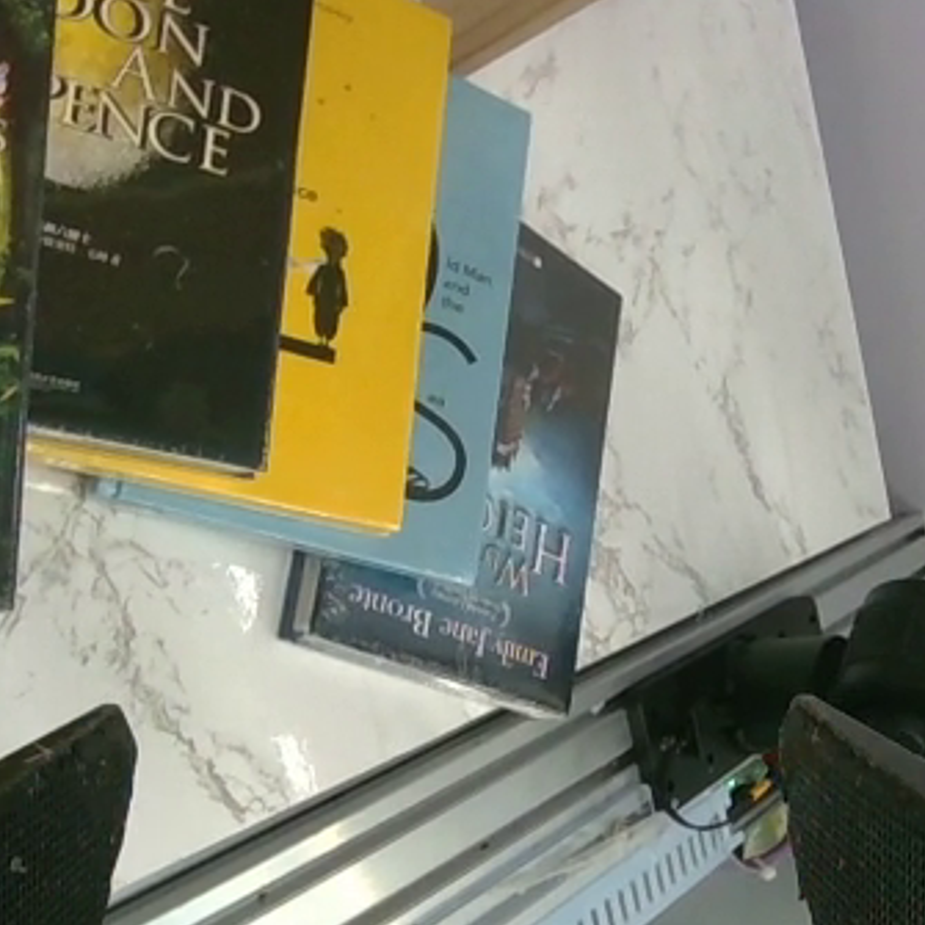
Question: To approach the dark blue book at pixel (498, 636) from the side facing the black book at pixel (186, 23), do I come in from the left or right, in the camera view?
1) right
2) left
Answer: 2

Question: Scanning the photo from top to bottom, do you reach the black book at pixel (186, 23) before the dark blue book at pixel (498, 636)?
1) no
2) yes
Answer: 2

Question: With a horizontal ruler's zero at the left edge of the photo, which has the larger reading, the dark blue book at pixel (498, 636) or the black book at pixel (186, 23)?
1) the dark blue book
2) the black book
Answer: 1

